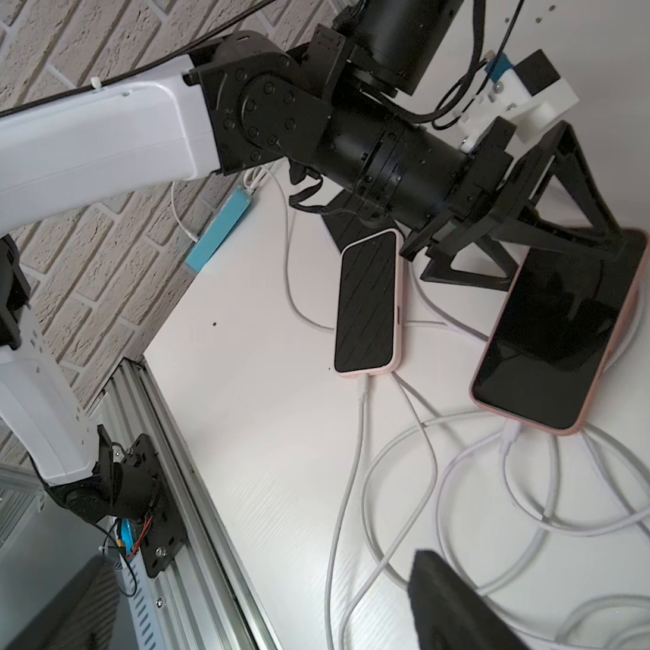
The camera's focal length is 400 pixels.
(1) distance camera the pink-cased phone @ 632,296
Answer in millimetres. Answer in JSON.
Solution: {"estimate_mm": 285}
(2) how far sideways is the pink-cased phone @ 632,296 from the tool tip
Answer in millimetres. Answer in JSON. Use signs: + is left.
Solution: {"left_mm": -258}
